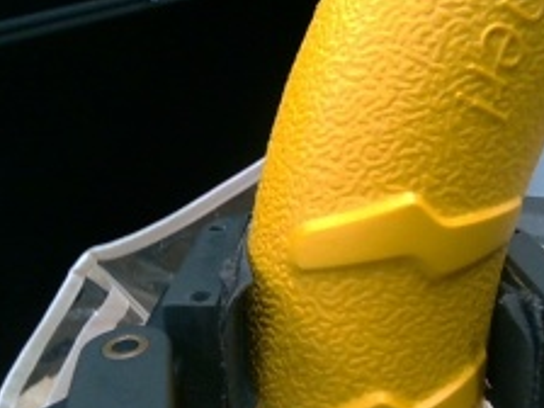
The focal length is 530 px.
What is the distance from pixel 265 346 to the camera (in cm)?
7.9

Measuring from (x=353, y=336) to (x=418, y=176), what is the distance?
24 mm

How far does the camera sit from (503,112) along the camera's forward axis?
64 mm

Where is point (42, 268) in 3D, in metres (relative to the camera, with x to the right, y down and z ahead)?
(-0.522, 0.149, 1.243)

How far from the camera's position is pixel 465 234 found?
2.64 inches

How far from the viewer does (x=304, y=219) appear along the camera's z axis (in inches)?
2.78

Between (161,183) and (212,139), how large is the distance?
0.182 meters

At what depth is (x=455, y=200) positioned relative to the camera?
66 mm

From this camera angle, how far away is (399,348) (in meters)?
0.071

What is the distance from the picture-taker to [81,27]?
1188 millimetres

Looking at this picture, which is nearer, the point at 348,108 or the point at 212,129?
the point at 348,108

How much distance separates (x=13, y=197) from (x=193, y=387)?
123.6 centimetres

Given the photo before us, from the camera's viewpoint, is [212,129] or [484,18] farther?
[212,129]

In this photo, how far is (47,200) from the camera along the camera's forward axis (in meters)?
1.223

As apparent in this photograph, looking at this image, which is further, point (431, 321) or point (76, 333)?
point (76, 333)

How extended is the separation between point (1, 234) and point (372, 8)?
49.94 inches

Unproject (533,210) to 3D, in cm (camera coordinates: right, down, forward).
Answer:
(94.6, 2.2, 183.5)
